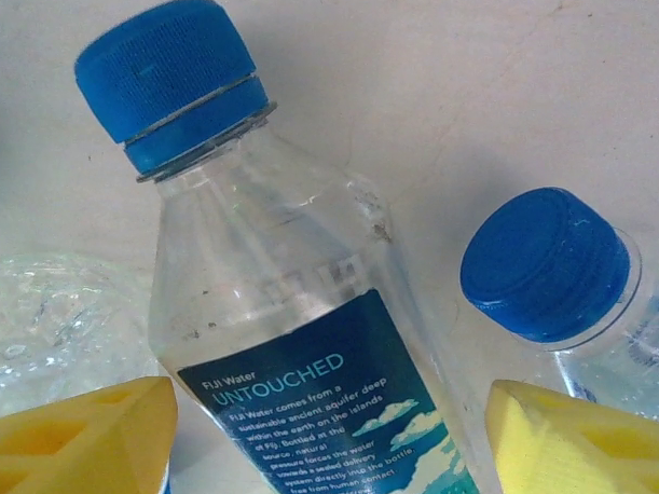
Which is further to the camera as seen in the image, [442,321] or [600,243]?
[442,321]

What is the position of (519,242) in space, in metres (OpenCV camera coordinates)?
(0.041, -0.001, 0.092)

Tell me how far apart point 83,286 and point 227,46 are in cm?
9.2

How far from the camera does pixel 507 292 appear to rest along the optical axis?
3.48 inches

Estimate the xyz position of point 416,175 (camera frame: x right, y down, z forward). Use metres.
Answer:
(0.024, -0.019, 0.115)

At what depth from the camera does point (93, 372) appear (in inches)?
5.56

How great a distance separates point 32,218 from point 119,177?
0.029 meters

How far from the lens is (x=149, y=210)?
118 mm

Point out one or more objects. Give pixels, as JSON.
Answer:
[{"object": "Fiji water bottle", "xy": [309, 345]}]

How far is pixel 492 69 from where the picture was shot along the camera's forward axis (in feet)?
0.342

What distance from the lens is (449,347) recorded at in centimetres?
13.8

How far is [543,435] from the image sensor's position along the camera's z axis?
0.072 metres

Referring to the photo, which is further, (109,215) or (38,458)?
(109,215)

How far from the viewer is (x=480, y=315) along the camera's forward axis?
13.3 cm

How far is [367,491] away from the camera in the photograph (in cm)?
8.8

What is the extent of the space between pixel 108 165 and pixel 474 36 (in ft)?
0.325

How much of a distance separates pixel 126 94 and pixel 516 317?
0.086m
